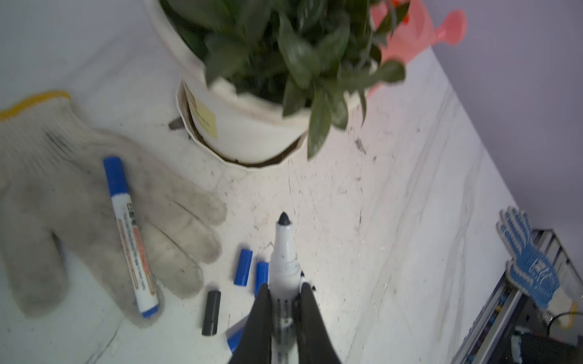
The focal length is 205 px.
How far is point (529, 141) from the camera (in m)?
0.447
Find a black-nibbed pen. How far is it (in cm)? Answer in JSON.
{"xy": [284, 248], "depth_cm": 8.1}
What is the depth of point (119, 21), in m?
0.238
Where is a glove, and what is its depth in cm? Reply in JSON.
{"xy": [47, 195], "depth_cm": 17.6}
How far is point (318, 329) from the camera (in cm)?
6.7
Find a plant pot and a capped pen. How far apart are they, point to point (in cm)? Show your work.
Plant pot: at (252, 132), depth: about 15.8 cm
Capped pen: at (130, 234), depth: about 18.3 cm
Offset across the image: about 13.8 cm
Depth offset = 18.3 - 15.8 = 2.5 cm
Distance = sqrt(offset across the image^2 + depth offset^2) = sqrt(13.8^2 + 2.5^2) = 14.0 cm
